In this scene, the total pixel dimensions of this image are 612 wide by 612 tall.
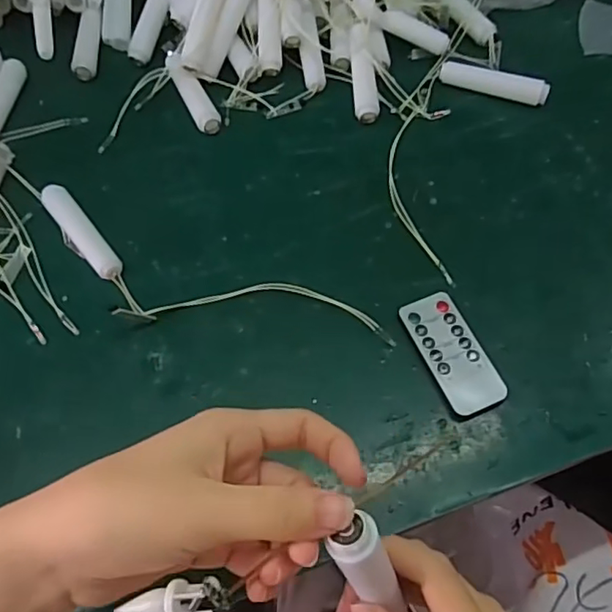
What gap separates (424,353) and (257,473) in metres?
0.17

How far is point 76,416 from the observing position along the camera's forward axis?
14.24 inches

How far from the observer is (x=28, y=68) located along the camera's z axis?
506mm

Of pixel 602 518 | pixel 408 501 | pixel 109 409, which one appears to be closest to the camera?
pixel 408 501

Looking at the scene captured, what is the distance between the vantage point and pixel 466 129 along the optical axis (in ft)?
1.54

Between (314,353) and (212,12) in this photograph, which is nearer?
(314,353)

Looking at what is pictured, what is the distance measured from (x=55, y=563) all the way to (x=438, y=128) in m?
0.41

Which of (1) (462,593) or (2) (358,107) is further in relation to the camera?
(2) (358,107)

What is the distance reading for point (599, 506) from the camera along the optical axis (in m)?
0.98

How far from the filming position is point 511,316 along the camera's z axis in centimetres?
39.4

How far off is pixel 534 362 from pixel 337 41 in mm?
322

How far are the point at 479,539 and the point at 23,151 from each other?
0.69m

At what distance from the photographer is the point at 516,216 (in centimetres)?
43.4

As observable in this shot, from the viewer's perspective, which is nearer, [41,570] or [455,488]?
[41,570]

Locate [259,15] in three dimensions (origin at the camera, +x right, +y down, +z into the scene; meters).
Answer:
(-0.039, -0.245, 0.488)

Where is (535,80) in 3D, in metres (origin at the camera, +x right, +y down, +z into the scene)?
(0.191, -0.188, 0.476)

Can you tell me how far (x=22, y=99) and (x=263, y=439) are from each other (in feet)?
1.35

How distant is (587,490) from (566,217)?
751 millimetres

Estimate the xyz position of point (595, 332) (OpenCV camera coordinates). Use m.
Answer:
(0.198, 0.018, 0.386)

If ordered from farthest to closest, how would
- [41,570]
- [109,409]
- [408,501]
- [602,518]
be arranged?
[602,518] → [109,409] → [408,501] → [41,570]

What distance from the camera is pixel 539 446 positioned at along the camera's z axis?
34.5 cm

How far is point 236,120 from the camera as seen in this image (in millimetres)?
481

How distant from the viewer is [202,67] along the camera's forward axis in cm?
48.5
